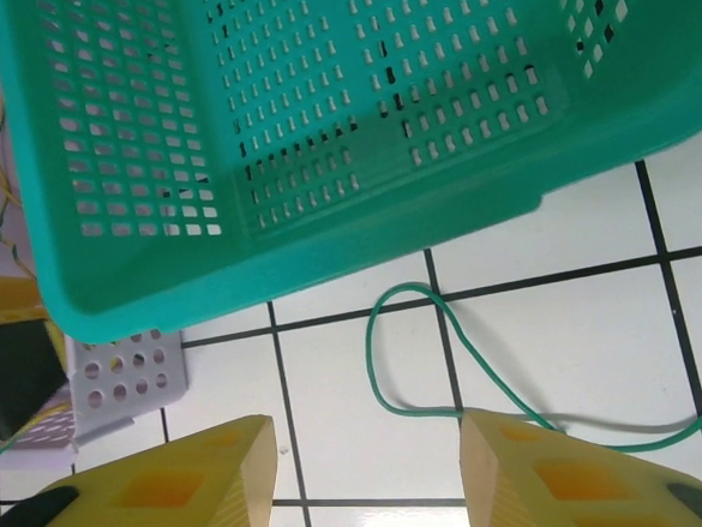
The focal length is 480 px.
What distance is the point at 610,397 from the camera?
20.4 centimetres

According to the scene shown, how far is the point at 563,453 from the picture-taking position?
0.234 ft

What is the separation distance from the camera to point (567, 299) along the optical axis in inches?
8.35

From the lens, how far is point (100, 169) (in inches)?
9.51

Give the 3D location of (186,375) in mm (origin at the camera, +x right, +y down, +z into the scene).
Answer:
(-106, 72, 308)

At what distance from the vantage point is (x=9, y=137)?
0.392 meters

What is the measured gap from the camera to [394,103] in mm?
245

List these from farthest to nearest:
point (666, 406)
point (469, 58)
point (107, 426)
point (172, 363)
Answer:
1. point (172, 363)
2. point (107, 426)
3. point (469, 58)
4. point (666, 406)

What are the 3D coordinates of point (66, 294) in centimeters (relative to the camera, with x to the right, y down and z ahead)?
(-12.1, 1.3, 20.2)

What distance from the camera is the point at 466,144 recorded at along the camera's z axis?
9.01 inches

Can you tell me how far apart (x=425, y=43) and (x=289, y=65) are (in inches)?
3.16

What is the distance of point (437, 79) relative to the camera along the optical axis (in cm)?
23.5

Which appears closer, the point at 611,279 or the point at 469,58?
the point at 611,279

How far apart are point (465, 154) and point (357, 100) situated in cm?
6.7

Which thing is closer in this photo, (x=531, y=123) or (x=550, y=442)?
(x=550, y=442)

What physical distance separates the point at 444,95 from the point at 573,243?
94mm

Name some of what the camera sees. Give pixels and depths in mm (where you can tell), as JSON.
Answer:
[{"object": "teal basket", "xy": [334, 234], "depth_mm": 145}, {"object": "green cable", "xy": [489, 371]}]

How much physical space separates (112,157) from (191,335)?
121 millimetres
